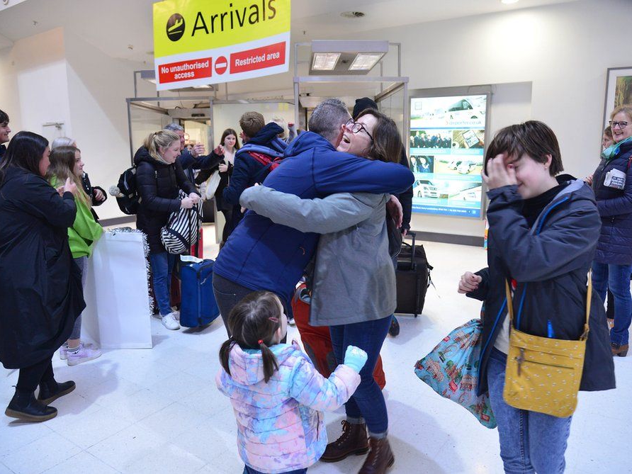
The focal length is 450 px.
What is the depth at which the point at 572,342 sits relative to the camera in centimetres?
119

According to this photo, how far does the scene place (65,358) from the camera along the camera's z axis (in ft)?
10.5

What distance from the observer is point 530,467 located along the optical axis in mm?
1386

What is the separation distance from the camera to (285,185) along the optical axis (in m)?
1.52

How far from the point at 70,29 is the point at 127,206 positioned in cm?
601

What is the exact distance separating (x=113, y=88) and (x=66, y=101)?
1072 mm

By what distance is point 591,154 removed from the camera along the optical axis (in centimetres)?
578

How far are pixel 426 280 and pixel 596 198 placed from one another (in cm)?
142

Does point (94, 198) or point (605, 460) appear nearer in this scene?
point (605, 460)

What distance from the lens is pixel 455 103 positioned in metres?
6.55

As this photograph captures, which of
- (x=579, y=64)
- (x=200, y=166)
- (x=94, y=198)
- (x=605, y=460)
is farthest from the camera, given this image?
(x=579, y=64)

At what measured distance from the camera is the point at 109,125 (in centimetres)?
884

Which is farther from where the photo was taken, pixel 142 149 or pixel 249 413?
pixel 142 149

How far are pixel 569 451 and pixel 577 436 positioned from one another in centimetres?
17

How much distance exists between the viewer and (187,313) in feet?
11.8

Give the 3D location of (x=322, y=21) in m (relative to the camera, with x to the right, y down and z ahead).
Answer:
(0.10, -3.16, 6.57)

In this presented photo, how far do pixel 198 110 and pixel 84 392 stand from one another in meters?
5.26

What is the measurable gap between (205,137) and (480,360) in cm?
952

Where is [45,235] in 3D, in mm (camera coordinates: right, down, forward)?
(-1429, -8, 2381)

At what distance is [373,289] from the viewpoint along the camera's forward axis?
164 centimetres

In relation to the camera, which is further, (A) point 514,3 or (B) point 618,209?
(A) point 514,3

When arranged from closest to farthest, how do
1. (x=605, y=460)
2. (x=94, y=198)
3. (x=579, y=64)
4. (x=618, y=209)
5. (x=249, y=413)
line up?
(x=249, y=413)
(x=605, y=460)
(x=618, y=209)
(x=94, y=198)
(x=579, y=64)

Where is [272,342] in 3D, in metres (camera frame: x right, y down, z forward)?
(-0.14, 0.33, 1.41)
